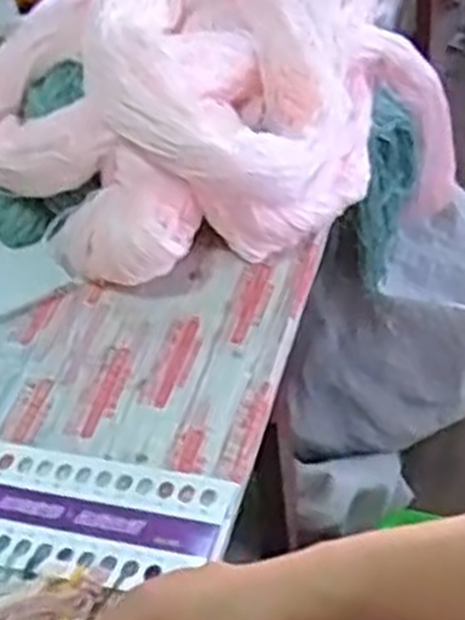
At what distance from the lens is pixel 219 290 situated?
68.7 centimetres

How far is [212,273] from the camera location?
70.2 centimetres

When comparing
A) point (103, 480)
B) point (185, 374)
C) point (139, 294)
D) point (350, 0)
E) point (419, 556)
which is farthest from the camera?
point (350, 0)

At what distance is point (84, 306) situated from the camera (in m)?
0.693

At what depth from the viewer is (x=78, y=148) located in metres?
0.685

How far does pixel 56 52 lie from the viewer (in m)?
0.777

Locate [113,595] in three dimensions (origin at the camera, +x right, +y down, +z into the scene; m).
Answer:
(-0.064, 0.153, 0.509)

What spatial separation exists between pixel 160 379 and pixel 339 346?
52.5 centimetres

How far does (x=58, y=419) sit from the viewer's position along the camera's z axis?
2.023ft

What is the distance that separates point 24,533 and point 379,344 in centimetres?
65.2

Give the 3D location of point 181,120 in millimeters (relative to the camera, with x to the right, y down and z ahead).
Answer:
(-35, -127, 647)

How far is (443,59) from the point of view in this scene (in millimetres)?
2136

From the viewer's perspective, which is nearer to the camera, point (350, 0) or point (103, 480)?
point (103, 480)

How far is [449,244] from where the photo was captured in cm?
116.7

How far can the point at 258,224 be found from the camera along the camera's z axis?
680 millimetres

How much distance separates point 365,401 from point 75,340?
0.550 metres

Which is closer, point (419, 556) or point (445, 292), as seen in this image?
point (419, 556)

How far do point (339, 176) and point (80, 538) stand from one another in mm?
330

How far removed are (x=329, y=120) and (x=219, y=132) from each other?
8.6 cm

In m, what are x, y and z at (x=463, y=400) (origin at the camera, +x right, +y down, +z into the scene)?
(0.293, 0.115, 1.218)

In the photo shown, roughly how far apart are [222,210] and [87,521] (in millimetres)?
244

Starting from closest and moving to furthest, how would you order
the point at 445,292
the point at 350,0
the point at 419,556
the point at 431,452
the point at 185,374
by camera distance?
the point at 419,556
the point at 185,374
the point at 350,0
the point at 445,292
the point at 431,452

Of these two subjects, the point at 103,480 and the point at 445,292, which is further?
the point at 445,292
